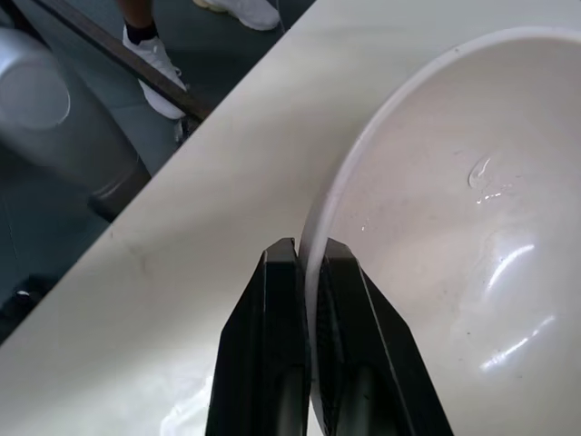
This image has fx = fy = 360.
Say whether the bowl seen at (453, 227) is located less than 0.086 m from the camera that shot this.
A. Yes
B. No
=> B.
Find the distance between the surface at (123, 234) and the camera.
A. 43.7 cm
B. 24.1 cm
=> B.
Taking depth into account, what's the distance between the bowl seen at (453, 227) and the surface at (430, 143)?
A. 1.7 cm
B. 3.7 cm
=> B.
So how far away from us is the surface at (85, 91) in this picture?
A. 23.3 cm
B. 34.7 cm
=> B.
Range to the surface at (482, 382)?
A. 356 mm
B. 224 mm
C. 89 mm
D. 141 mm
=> D.
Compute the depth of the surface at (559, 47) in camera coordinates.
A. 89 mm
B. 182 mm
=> A.
